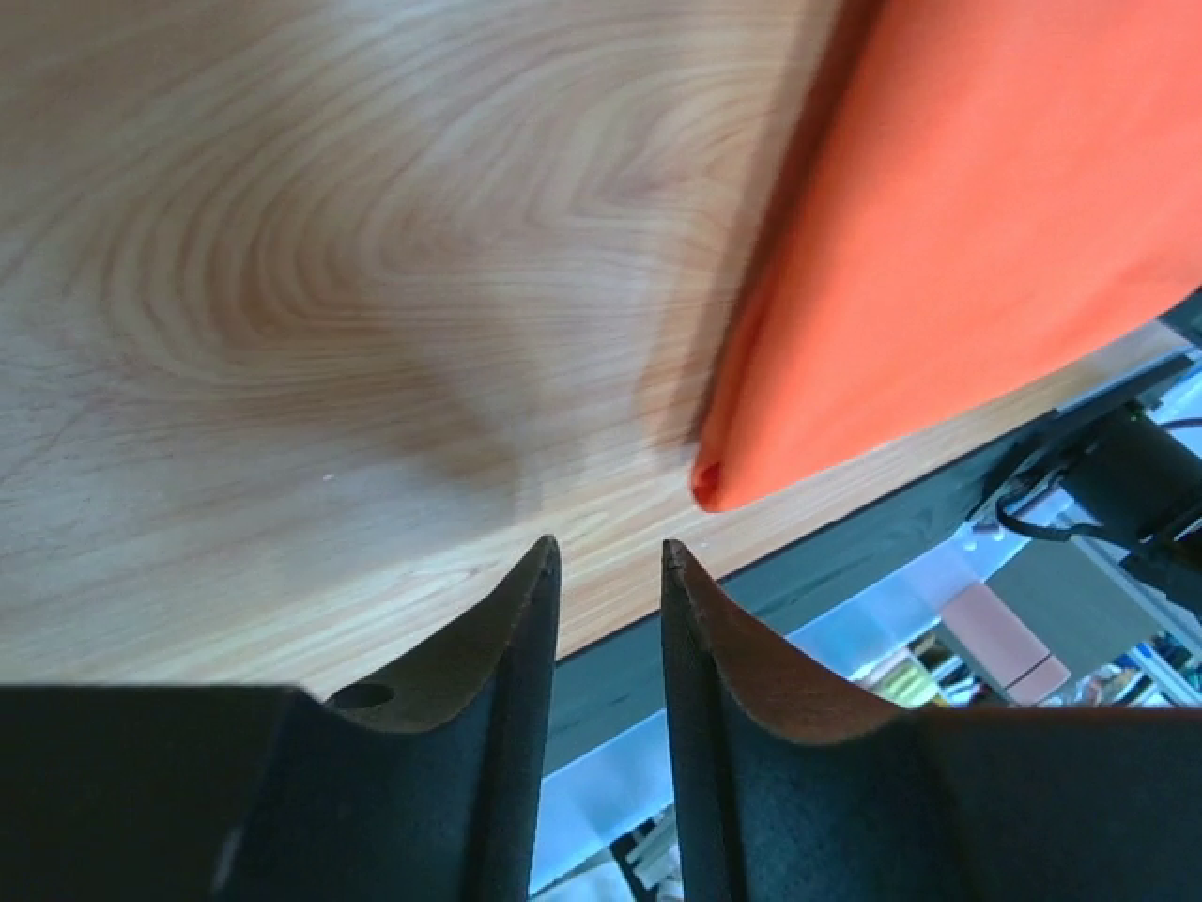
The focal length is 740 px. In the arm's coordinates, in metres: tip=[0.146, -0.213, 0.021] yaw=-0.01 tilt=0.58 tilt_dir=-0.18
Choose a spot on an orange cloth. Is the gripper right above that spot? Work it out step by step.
Orange cloth: pixel (1000, 211)
Spot straight below the gripper: (563, 494)
Offset right in the picture ≈ 0.101 m
Offset up in the picture ≈ 0.040 m
Picture right, in the arm's axes = (cos(yaw), sin(yaw)) = (cos(-0.01), sin(-0.01)) = (1.000, -0.010)
Picture up, in the arm's axes = (-sin(yaw), cos(yaw)) = (0.010, 1.000)
Move = offset right · picture right + offset up · picture up = 0.101 · (1.000, -0.010) + 0.040 · (0.010, 1.000) = (0.101, 0.039) m
New position = tip + move = (0.146, -0.213) + (0.101, 0.039) = (0.247, -0.174) m
Distance to move = √(0.101² + 0.039²) = 0.108 m
Lined up (within 0.02 m)? 0.108 ≥ 0.02, so no
